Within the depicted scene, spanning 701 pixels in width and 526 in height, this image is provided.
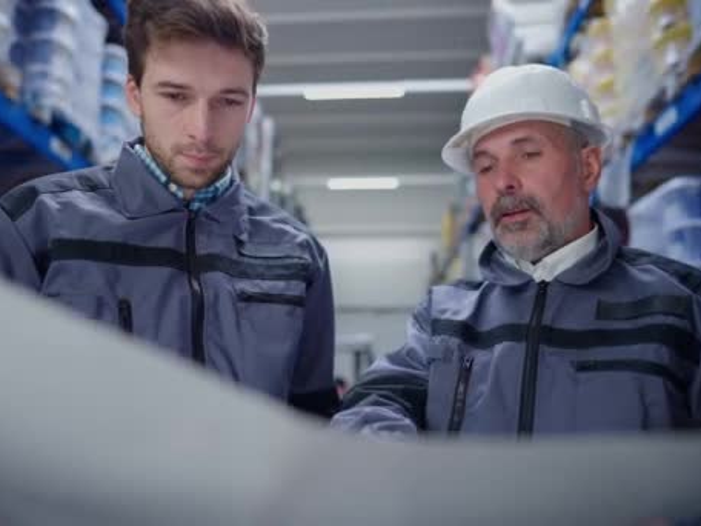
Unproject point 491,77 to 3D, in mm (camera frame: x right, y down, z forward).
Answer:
(339, -448, 1775)

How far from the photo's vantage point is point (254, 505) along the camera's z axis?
1.64 ft

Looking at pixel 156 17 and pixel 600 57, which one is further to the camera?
pixel 600 57

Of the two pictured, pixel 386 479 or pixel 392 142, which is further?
pixel 392 142

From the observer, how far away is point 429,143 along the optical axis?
9422 millimetres

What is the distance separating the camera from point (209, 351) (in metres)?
1.33

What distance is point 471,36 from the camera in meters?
6.98

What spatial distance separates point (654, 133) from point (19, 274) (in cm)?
235

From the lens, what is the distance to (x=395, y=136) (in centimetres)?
916

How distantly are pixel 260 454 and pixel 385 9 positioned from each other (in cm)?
653

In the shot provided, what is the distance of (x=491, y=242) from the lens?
5.51 feet

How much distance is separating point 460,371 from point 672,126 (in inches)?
63.6

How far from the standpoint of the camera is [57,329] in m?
0.48

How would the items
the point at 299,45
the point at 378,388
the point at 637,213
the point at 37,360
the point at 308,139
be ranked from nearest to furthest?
1. the point at 37,360
2. the point at 378,388
3. the point at 637,213
4. the point at 299,45
5. the point at 308,139

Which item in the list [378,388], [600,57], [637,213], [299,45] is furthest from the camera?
[299,45]

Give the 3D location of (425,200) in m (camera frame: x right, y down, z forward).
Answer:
(1.07, -0.90, 10.57)

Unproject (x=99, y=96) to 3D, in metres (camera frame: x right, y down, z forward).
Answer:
(-1.15, -0.76, 3.28)

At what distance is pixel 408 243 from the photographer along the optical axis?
10.7 m

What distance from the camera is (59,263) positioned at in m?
1.29

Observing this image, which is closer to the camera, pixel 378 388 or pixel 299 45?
pixel 378 388

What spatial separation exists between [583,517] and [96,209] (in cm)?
108

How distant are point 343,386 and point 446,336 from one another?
17.2 ft

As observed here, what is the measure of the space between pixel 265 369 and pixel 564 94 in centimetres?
95
